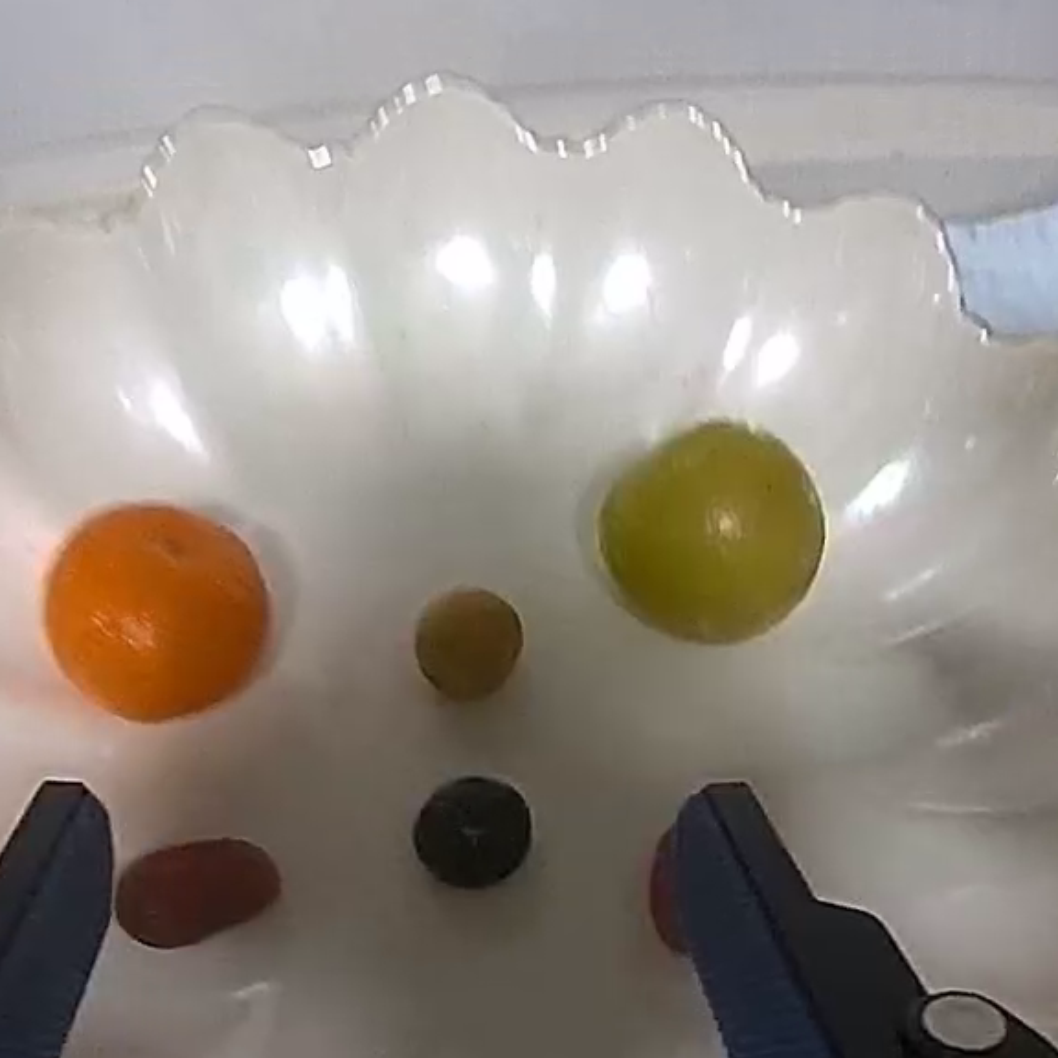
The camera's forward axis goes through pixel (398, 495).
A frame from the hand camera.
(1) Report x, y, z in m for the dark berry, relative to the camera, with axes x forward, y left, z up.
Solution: 0.205, -0.015, -0.059
